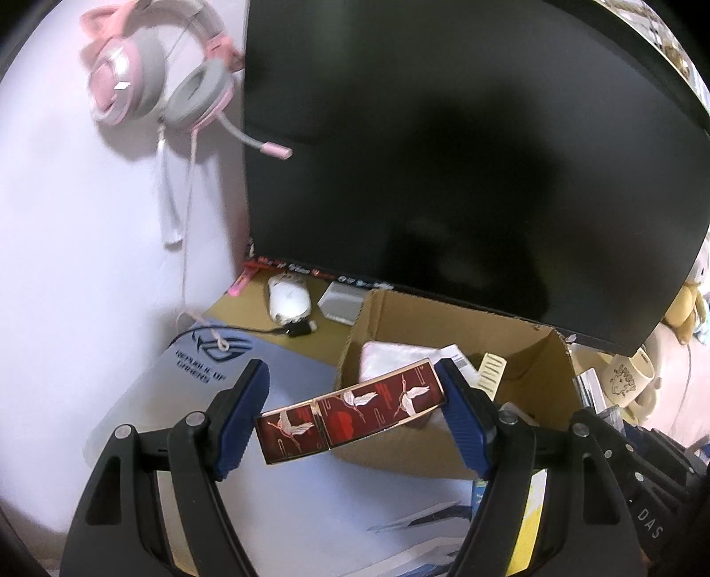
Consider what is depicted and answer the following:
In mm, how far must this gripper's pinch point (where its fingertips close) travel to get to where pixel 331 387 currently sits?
198

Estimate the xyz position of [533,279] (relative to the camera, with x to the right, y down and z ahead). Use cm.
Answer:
(19.9, -1.3, 25.3)

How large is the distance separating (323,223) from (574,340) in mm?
360

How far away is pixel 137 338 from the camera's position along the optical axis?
290 mm

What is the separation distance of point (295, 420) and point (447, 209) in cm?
22.5

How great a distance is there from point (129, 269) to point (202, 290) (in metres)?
0.153

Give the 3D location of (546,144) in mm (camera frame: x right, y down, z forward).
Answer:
(171, -129, 169)

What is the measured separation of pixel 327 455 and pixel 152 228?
34.7 centimetres

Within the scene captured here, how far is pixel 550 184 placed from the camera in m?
0.189

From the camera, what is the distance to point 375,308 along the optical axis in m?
0.309

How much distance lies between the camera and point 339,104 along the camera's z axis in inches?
8.11

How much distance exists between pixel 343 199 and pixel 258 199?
10.3cm

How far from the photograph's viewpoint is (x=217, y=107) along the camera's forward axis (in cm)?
22.7

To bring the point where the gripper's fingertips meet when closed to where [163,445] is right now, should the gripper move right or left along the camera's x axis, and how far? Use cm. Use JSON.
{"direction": "left", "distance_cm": 6.0}

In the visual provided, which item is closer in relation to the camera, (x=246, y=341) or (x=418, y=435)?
(x=418, y=435)

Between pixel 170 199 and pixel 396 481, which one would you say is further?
pixel 170 199

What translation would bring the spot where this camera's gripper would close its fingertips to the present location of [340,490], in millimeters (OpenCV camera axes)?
(-10, 153, 79)

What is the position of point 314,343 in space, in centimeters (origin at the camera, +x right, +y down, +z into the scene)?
(-5.0, 7.0, 37.0)

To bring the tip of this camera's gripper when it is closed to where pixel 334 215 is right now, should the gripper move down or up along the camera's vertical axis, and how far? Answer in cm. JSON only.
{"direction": "up", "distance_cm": 11.4}

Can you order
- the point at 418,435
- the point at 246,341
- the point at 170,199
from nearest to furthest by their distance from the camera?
the point at 418,435 → the point at 170,199 → the point at 246,341

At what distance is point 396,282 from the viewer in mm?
310

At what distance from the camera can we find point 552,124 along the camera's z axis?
155 mm

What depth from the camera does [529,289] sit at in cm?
26.2

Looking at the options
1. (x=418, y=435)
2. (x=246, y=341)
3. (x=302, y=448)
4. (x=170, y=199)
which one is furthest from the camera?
(x=246, y=341)

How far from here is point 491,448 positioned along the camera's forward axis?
0.064 meters

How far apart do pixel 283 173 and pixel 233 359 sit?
23.5cm

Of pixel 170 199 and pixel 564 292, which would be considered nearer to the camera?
pixel 564 292
